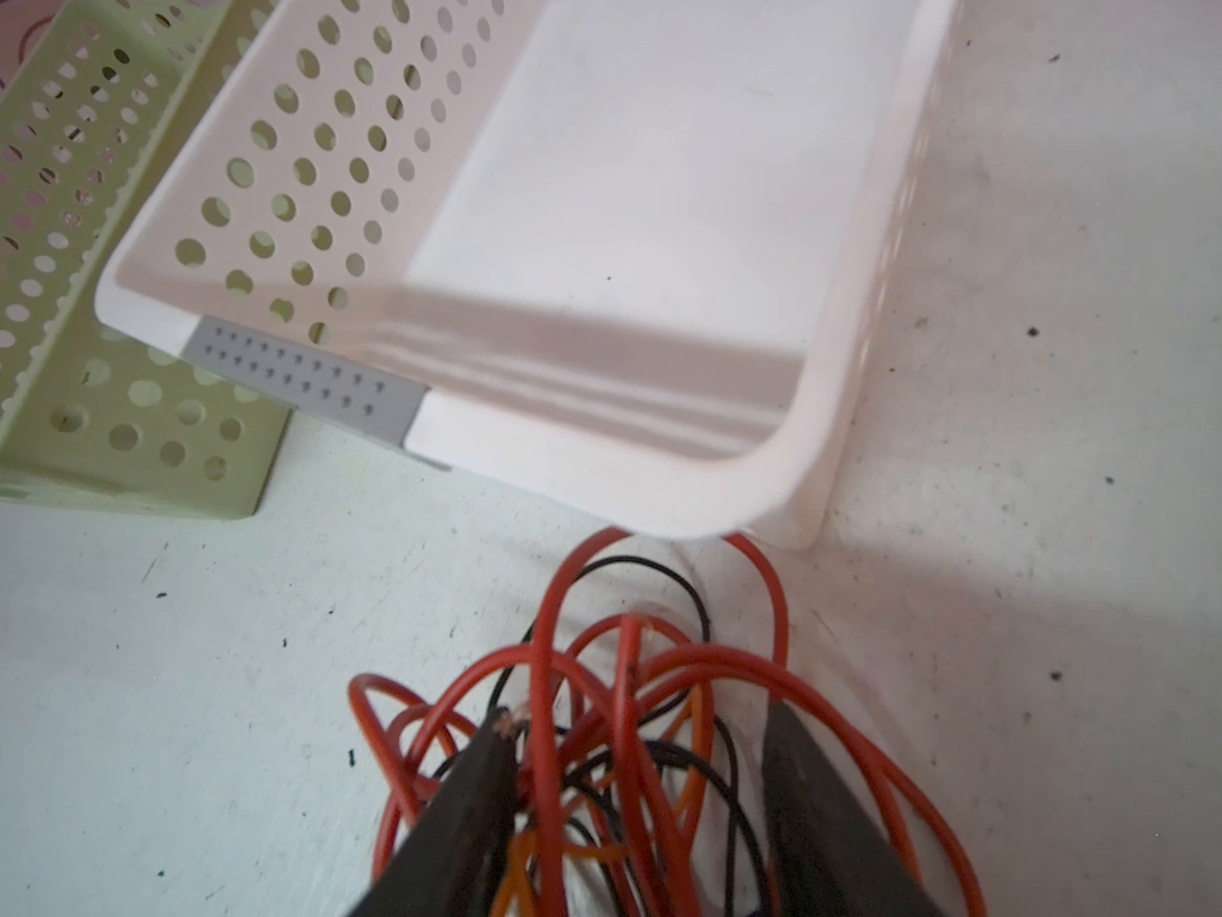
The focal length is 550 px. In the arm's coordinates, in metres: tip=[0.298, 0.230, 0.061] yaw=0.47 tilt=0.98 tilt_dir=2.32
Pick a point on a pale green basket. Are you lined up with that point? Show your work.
Pale green basket: at (21, 406)
Spot straight below the gripper: (695, 728)
Offset right in the image ≈ -0.172 m
Offset up in the image ≈ 0.078 m
Image right, in the arm's axes = (cos(yaw), sin(yaw)) = (cos(0.47), sin(0.47)) = (0.892, 0.453)
Image up, in the arm's axes = (-sin(yaw), cos(yaw)) = (-0.453, 0.892)
Move = offset right · image right + offset up · image up = -0.172 · (0.892, 0.453) + 0.078 · (-0.453, 0.892) = (-0.189, -0.008) m
Goal = tip + move = (0.298, 0.230) + (-0.189, -0.008) = (0.109, 0.222) m
Distance to move = √((-0.189)² + (-0.008)²) = 0.189 m
Lined up (within 0.02 m)? 0.189 ≥ 0.02, so no
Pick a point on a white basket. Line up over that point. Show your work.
White basket: at (522, 220)
Spot straight below the gripper: (695, 728)
Offset right in the image ≈ -0.062 m
Offset up in the image ≈ 0.170 m
Image right, in the arm's axes = (cos(yaw), sin(yaw)) = (cos(0.47), sin(0.47)) = (0.892, 0.453)
Image up, in the arm's axes = (-sin(yaw), cos(yaw)) = (-0.453, 0.892)
Move = offset right · image right + offset up · image up = -0.062 · (0.892, 0.453) + 0.170 · (-0.453, 0.892) = (-0.132, 0.124) m
Goal = tip + move = (0.298, 0.230) + (-0.132, 0.124) = (0.166, 0.354) m
Distance to move = √((-0.132)² + 0.124²) = 0.181 m
Already lined up (within 0.02 m)? 0.181 ≥ 0.02, so no
